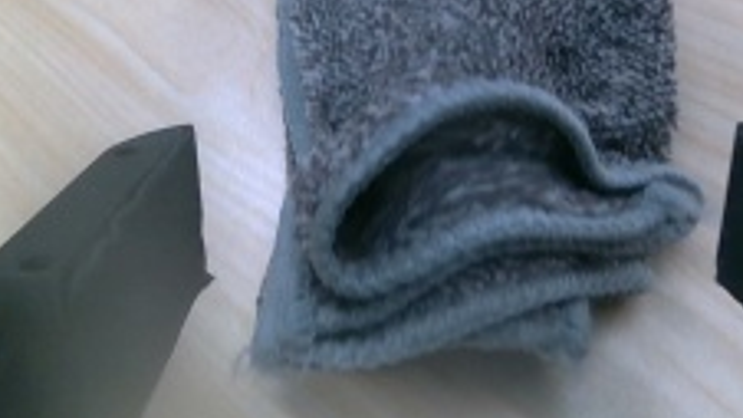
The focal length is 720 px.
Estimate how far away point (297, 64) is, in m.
0.160
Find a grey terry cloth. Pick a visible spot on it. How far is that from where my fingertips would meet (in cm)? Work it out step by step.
Where the fingertips would meet: pixel (456, 162), depth ~ 11.2 cm
Grey terry cloth: pixel (484, 199), depth ~ 11.4 cm
Forward = object depth - fingertip depth = 11.4 - 11.2 = 0.2 cm
Right of the fingertips ~ 0.5 cm
Down from the fingertips ~ 0.6 cm
Straight-line distance = sqrt(forward**2 + right**2 + down**2) = sqrt(0.2**2 + 0.5**2 + 0.6**2) = 0.8 cm
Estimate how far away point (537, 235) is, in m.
0.113
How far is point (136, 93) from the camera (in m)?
0.199
